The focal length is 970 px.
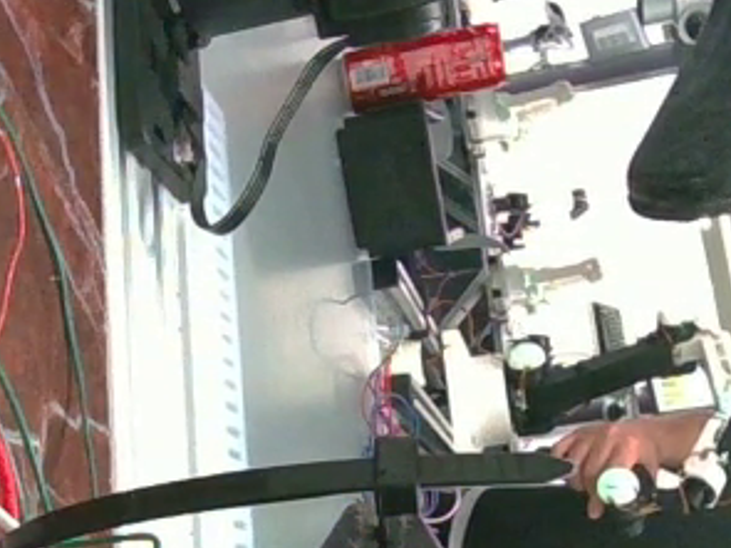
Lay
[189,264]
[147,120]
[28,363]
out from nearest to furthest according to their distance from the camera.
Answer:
[28,363] → [147,120] → [189,264]

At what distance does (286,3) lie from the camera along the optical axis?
16.91 inches

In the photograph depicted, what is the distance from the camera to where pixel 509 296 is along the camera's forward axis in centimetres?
296.1

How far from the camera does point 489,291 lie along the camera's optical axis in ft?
9.852

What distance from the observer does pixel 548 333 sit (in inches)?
122.40

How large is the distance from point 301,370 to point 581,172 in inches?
122.94

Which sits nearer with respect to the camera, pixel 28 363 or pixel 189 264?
pixel 28 363

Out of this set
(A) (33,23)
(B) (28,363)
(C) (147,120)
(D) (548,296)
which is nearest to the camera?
(B) (28,363)

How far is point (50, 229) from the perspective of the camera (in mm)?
317

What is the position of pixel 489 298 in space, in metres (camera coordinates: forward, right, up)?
(2.997, 0.382, -0.081)

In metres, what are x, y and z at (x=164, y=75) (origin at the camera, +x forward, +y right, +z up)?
(0.417, -0.083, 0.081)

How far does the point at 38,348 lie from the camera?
0.984ft

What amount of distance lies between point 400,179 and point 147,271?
1.419 feet

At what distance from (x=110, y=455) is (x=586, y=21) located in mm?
3413

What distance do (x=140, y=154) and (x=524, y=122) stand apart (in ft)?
10.152

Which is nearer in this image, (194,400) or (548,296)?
(194,400)

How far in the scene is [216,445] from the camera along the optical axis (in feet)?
1.383

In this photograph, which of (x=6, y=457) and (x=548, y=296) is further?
(x=548, y=296)

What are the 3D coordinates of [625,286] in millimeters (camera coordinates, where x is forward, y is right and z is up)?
(3403, 912, -48)

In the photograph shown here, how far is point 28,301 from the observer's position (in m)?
0.301

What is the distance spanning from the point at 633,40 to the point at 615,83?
15.2 cm

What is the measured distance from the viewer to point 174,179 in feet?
1.390

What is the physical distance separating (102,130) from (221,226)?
0.080 meters
